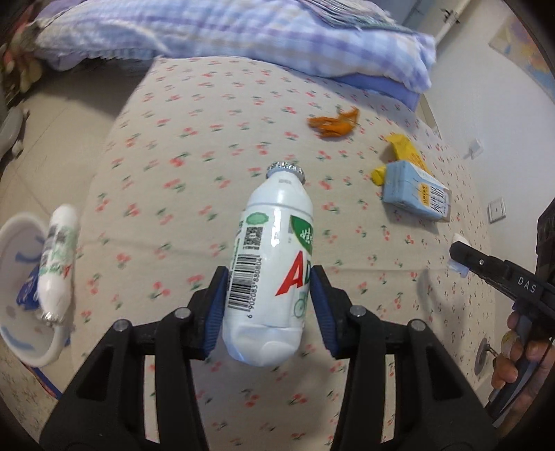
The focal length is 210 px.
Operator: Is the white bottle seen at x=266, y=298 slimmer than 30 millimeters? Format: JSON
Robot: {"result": false}
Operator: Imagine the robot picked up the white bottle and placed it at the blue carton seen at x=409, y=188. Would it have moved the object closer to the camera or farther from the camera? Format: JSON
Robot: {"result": "farther"}
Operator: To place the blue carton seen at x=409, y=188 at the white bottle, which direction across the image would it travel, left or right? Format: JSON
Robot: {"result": "left"}
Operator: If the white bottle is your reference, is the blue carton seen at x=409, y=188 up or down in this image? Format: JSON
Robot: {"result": "up"}
